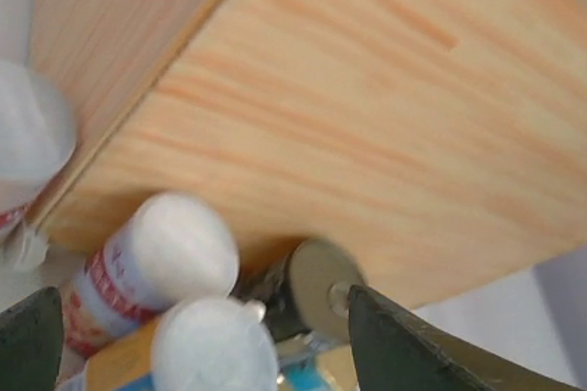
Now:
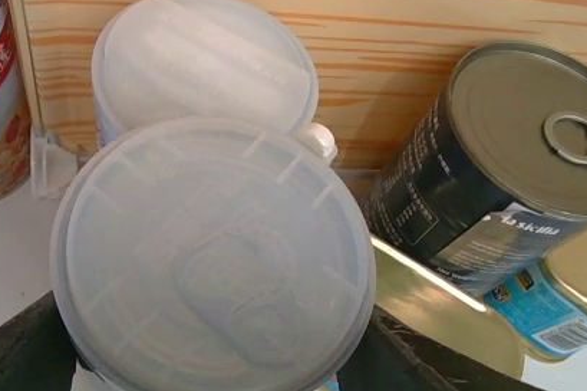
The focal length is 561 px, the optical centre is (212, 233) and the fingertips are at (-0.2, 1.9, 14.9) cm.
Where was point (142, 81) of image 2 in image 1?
[157, 251]
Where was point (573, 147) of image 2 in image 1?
[339, 306]
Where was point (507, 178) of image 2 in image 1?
[309, 319]
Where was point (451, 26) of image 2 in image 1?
[292, 224]
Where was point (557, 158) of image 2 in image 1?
[331, 311]
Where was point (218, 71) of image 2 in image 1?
[195, 251]
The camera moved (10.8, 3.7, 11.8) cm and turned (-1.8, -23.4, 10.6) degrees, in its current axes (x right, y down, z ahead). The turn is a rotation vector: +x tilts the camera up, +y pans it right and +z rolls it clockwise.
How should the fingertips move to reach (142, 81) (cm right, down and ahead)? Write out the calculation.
In image 1: (157, 251)
Lens distortion: small
Corrected for the turn = (157, 251) rotated by (1.8, 23.4, -10.6) degrees = (394, 222)
Disparity in x = 394 - 142 = 252 px
Pixels from centre = 394 - 212 = 182 px
Depth = (focal length * move right - pixels from centre * move ahead) / disparity = (561 * 10.8 - 182 * 11.8) / 252 = (6058.8 - 2147.6) / 252 = 3911.2 / 252 = 15.5 cm
Right of the camera = (x - centre x) * depth / focal length = (142 - 212) * 15.5 / 561 = -1.9 cm
Down from the camera = (y - centre y) * depth / focal length = (81 - 233) * 15.5 / 561 = -4.2 cm
From the fingertips = (right, down, depth) - fingertips = (-1.9, -4.2, 15.5) - (-0.2, 1.9, 14.9) = (-1.7, -6.1, 0.6) cm
Between the fingers? no
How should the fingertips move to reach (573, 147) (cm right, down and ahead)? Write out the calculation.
In image 1: (339, 306)
Lens distortion: small
Corrected for the turn = (339, 306) rotated by (1.8, 23.4, -10.6) degrees = (633, 247)
Disparity in y = 247 - 147 = 100 px
Pixels from centre = 247 - 233 = 14 px
Depth = (focal length * move down - pixels from centre * move ahead) / disparity = (561 * 3.7 - 14 * 11.8) / 100 = (2075.7 - 165.2) / 100 = 1910.5 / 100 = 19.1 cm
Right of the camera ≈ 12.4 cm
Down from the camera ≈ -3.0 cm
From the fingertips = (right, down, depth) - fingertips = (12.4, -3.0, 19.1) - (-0.2, 1.9, 14.9) = (12.6, -4.9, 4.2) cm
Between the fingers? no
